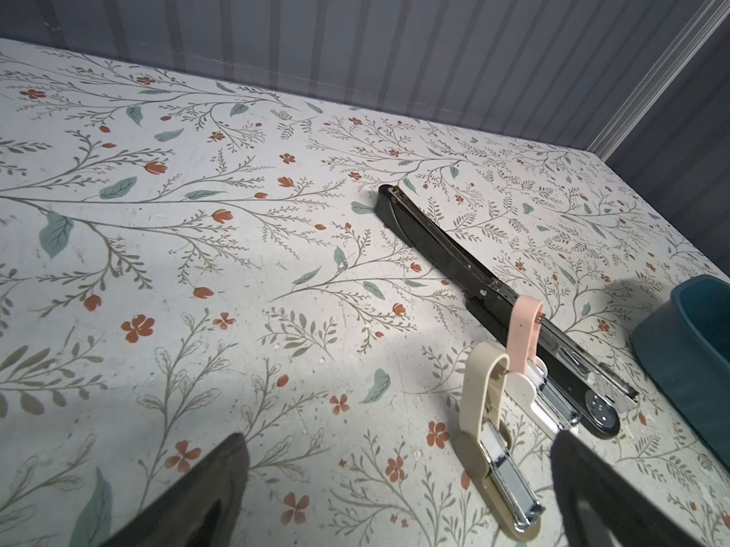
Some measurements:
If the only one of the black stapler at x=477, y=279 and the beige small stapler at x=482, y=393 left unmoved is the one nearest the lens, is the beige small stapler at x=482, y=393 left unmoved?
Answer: yes
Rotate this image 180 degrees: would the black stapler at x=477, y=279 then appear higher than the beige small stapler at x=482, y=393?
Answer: no
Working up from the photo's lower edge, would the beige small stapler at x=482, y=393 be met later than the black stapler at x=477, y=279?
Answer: no
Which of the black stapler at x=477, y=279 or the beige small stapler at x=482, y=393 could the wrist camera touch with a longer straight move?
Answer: the black stapler
